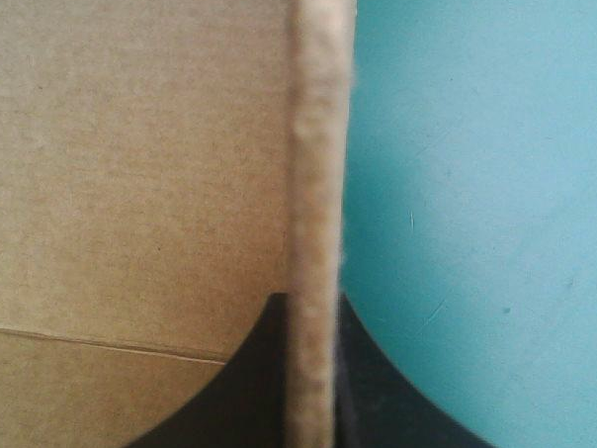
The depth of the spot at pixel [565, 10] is 30.5 centimeters.
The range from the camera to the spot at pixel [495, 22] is 31.5 centimeters.
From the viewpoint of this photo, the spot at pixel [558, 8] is 30.6 centimeters away.
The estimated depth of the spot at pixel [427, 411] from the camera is 7.4 centimeters.
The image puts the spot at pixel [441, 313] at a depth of 30.6 centimeters.
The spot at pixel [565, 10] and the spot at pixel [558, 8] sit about 0.4 centimeters from each other.
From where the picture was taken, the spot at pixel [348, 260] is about 32.4 centimeters away.
